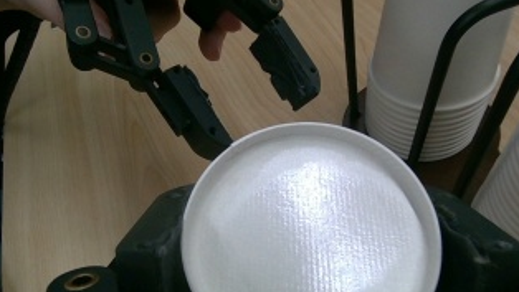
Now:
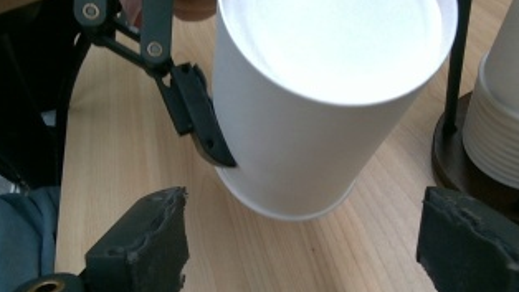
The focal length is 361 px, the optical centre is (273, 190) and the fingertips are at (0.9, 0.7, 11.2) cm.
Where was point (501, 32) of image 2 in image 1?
[378, 37]
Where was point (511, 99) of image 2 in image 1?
[392, 89]
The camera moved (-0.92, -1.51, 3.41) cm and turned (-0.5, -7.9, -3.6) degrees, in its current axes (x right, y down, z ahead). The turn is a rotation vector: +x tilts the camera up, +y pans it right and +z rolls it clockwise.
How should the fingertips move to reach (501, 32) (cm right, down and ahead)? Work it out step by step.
In image 1: (378, 37)
Lens distortion: small
Without the rotation = (378, 37) rotated by (0.5, 7.9, 3.6) degrees = (445, 34)
Shift in x = 445 - 501 = -56 px
Pixels from centre = 445 - 273 = 172 px
Depth = (focal length × move right - pixels from centre × move ahead) / shift = (361 × (-0.92) - 172 × 3.41) / (-56) = (-332.12 - 586.52) / (-56) = -918.64 / (-56) = 16.4 cm
Right of the camera ≈ 10.5 cm
Down from the camera ≈ -7.3 cm
Offset = (right, down, depth) - fingertips = (10.5, -7.3, 16.4) - (0.9, 0.7, 11.2) = (9.6, -8.0, 5.2) cm
Would closing now pinch that exact spot? no
